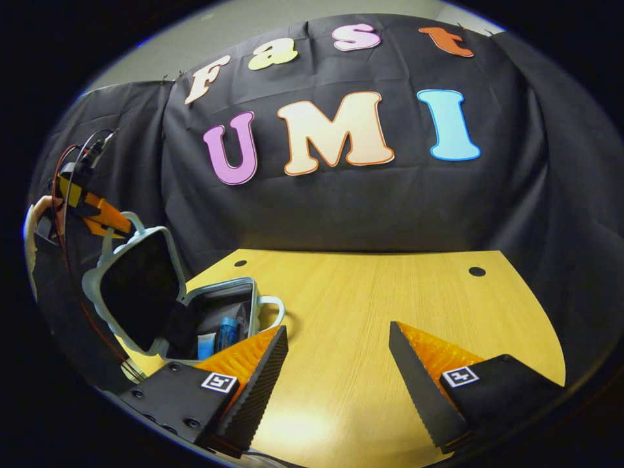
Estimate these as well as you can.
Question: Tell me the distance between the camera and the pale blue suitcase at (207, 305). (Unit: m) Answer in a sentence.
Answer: Looking through the camera, the pale blue suitcase at (207, 305) is about 0.526 m away.

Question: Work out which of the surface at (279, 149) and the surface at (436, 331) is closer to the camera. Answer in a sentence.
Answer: Of the surface at (436, 331) and the surface at (279, 149), the one nearer the lens is the surface at (436, 331).

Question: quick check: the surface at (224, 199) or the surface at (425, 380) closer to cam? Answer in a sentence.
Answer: Between the surface at (425, 380) and the surface at (224, 199), the nearer to the camera turns out to be the surface at (425, 380).

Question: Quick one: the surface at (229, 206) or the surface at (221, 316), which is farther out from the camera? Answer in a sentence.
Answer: Looking at the surface at (221, 316) and the surface at (229, 206), the one further back is the surface at (229, 206).

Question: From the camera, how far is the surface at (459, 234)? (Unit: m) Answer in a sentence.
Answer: Measured from the camera, the surface at (459, 234) is 0.597 m away.

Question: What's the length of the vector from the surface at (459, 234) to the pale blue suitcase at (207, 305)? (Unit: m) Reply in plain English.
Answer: Straight-line distance, the surface at (459, 234) to the pale blue suitcase at (207, 305): 0.850 m.

